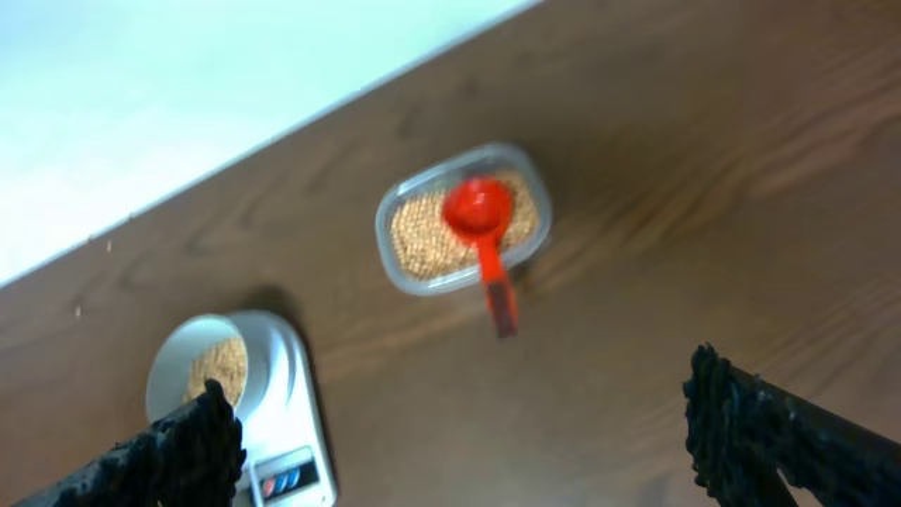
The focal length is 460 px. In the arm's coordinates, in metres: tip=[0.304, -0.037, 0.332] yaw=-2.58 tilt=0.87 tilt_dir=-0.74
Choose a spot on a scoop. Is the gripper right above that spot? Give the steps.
Scoop: pixel (476, 210)
Going straight down, the gripper lands at: (562, 439)
Error right in the image: about -0.056 m
Error up in the image: about 0.196 m
Image right, in the arm's axes = (cos(yaw), sin(yaw)) = (cos(-2.58), sin(-2.58)) = (-0.846, -0.533)
Image up, in the arm's axes = (-sin(yaw), cos(yaw)) = (0.533, -0.846)
Move = error right * image right + error up * image up = -0.056 * (-0.846, -0.533) + 0.196 * (0.533, -0.846) = (0.152, -0.136) m
New position = tip + move = (0.304, -0.037) + (0.152, -0.136) = (0.456, -0.173) m
Length of the move = sqrt(0.152^2 + (-0.136)^2) = 0.204 m
Lined up (within 0.02 m)? 0.204 >= 0.02, so no
